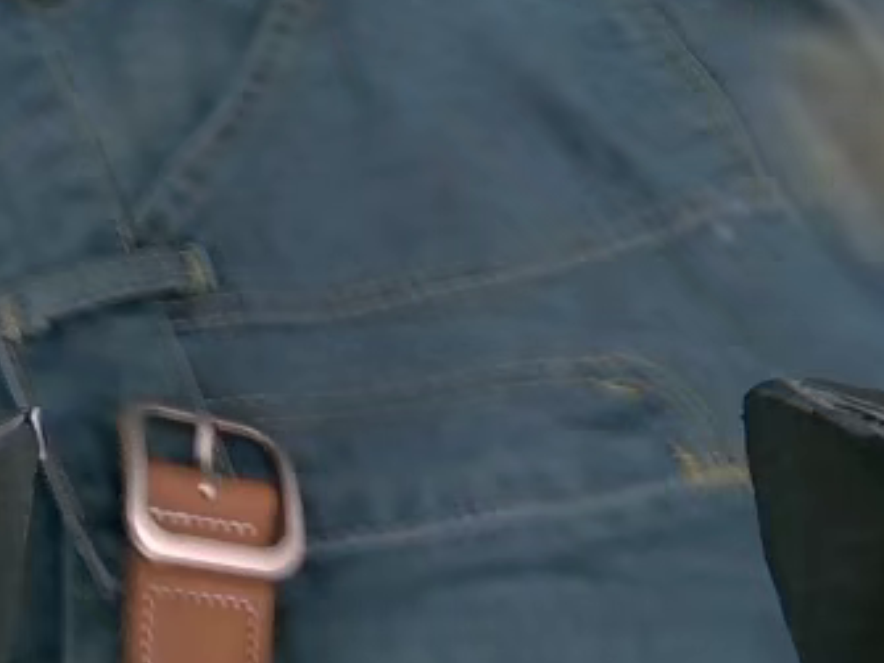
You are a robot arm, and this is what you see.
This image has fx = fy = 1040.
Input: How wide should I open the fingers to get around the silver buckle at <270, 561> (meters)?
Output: 0.038
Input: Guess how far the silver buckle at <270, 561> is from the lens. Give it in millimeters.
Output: 214
